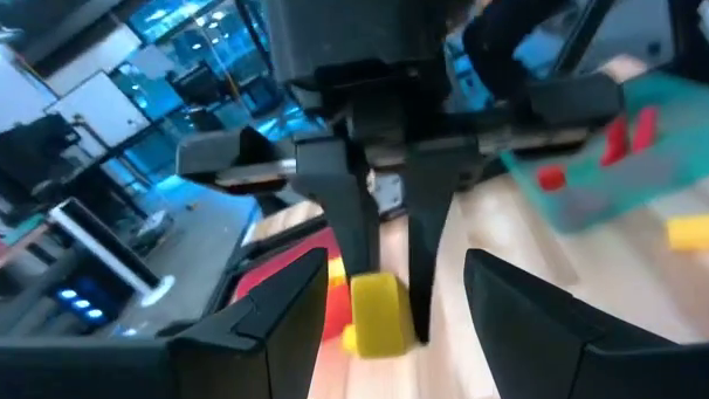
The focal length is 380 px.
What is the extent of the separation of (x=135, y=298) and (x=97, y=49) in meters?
2.300

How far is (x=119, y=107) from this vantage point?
365.4 centimetres

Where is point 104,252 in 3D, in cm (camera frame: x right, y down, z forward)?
(-183.4, 38.7, 280.9)

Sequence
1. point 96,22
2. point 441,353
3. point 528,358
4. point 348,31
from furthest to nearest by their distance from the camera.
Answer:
point 96,22 > point 441,353 > point 348,31 > point 528,358

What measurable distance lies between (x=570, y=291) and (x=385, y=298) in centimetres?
27.6

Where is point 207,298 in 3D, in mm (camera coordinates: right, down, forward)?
(-959, 651, 2496)

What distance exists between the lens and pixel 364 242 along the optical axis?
157mm

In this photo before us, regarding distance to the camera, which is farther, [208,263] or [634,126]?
[208,263]

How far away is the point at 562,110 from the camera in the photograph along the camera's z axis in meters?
0.134

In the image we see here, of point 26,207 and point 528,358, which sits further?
point 26,207

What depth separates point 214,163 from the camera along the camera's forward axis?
0.161 meters

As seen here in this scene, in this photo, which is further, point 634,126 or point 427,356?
point 634,126

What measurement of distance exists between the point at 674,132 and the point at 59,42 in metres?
4.587

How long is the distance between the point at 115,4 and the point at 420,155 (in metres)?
4.350

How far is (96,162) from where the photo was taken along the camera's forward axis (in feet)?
12.099

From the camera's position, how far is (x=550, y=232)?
397 mm

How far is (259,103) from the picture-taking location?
394.7 centimetres

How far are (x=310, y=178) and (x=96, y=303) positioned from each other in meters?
3.634

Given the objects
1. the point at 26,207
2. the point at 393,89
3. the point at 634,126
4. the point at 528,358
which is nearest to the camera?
the point at 528,358

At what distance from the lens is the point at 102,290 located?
10.109 feet

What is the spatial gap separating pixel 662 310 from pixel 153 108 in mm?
4234

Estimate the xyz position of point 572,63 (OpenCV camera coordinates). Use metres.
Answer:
(0.253, -0.157, 0.428)

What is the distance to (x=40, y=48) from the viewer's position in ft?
11.563
